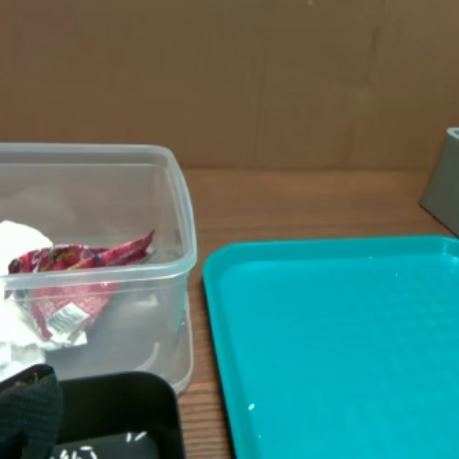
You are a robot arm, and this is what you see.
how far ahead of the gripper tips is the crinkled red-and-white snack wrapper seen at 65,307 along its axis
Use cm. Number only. 12.7
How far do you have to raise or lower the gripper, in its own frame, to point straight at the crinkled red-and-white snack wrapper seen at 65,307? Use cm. down 7.0
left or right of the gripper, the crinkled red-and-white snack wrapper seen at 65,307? left
